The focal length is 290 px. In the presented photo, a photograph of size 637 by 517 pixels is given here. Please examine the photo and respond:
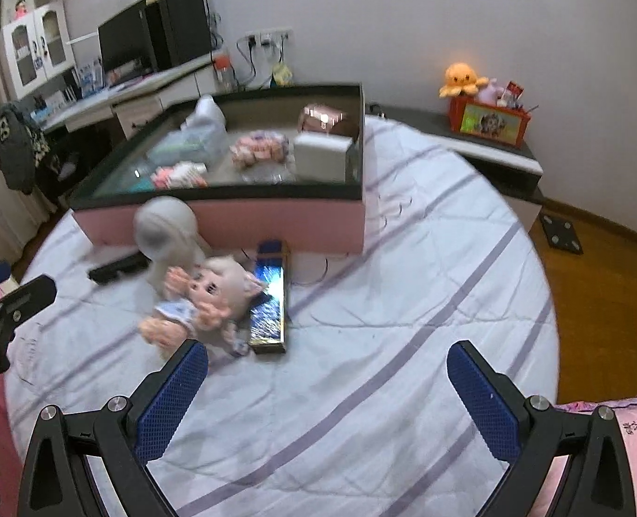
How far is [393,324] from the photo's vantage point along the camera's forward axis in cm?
16.3

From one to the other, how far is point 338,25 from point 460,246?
1.253 meters

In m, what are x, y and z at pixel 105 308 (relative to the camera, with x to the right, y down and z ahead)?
(-0.173, 0.039, 0.183)

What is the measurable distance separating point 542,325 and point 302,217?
0.182 metres

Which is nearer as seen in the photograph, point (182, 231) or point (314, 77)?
point (182, 231)

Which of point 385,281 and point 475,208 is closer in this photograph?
point 385,281

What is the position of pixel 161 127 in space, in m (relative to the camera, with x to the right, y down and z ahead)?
(-0.222, -0.186, 0.331)

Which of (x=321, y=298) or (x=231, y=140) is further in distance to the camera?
(x=231, y=140)

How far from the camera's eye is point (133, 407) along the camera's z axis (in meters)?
0.061

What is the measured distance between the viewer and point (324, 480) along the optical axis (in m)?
0.108

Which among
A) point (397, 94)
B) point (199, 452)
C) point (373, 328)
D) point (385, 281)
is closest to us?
point (199, 452)

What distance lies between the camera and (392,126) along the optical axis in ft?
1.100

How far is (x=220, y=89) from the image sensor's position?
1.176m

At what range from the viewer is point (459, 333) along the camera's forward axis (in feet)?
0.505

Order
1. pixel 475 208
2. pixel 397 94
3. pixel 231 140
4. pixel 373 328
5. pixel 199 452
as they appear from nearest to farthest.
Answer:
1. pixel 199 452
2. pixel 373 328
3. pixel 475 208
4. pixel 231 140
5. pixel 397 94

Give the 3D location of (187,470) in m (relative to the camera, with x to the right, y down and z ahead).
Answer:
(-0.071, 0.113, 0.110)

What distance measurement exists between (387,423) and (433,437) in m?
0.026

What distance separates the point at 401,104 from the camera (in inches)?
45.54

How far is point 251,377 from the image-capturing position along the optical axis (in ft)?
0.487

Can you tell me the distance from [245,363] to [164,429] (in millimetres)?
88

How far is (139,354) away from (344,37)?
1.341 metres

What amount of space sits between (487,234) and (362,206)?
116mm

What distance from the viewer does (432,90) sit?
105.8 centimetres
